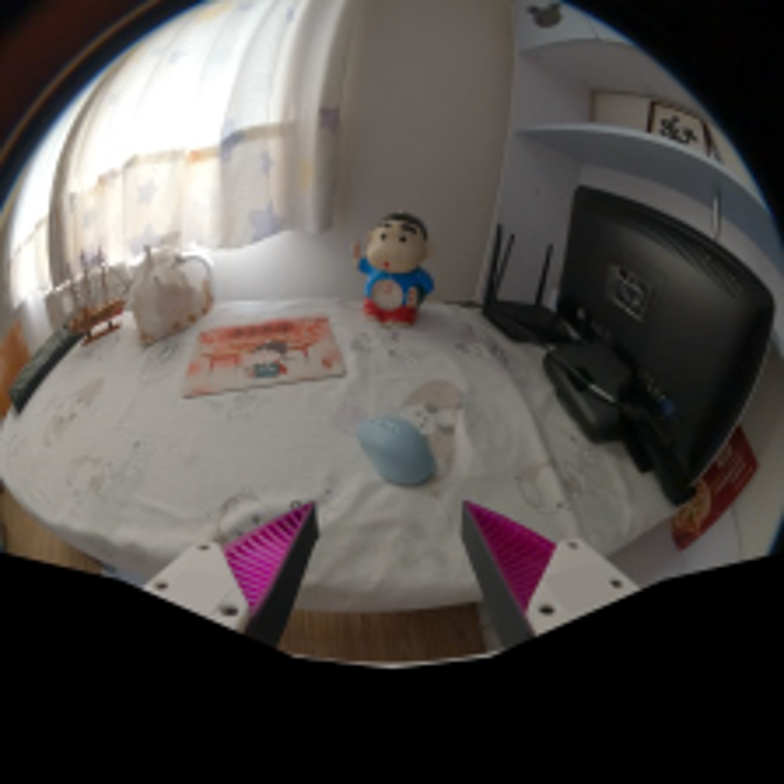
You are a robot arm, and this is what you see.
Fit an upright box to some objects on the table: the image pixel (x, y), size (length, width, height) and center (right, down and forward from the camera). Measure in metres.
1. light blue computer mouse: [397, 449], [0.091, 0.054, 0.034], [0.003, 0.066, 0.339] m

